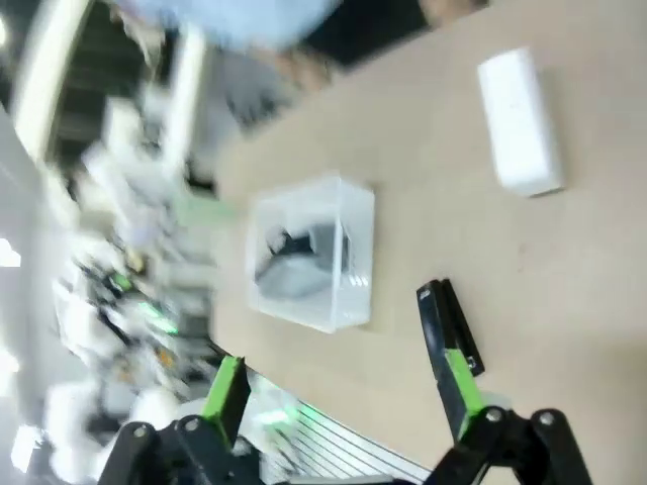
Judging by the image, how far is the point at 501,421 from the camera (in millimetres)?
96

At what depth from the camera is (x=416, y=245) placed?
19.44 inches

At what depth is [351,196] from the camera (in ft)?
1.66

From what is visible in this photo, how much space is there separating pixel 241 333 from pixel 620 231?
37.79 inches

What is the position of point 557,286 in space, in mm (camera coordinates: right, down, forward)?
(232, 32, 304)

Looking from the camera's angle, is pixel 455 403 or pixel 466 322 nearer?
pixel 455 403

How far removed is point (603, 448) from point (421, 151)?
0.43 meters

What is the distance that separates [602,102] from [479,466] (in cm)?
34.4

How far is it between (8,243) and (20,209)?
0.43 m

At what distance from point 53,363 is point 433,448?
4677 mm

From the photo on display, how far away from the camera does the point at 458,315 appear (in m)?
0.39

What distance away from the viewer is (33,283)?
343.4 cm

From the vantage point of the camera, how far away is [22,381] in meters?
2.97

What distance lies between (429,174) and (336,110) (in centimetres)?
31.4

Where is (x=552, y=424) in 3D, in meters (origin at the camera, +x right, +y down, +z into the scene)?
(0.072, 0.052, 0.088)

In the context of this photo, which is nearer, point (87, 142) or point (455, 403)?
point (455, 403)

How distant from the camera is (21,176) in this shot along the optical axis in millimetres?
3190

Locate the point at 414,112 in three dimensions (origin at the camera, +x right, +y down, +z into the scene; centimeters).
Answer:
(14.1, -20.5, 49.7)

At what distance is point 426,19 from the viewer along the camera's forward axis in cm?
50.9

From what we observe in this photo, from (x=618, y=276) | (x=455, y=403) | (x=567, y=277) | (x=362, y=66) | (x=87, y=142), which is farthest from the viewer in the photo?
(x=87, y=142)

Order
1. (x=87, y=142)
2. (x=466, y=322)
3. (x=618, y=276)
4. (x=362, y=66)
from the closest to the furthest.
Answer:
1. (x=618, y=276)
2. (x=466, y=322)
3. (x=362, y=66)
4. (x=87, y=142)

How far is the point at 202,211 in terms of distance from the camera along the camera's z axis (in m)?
0.95
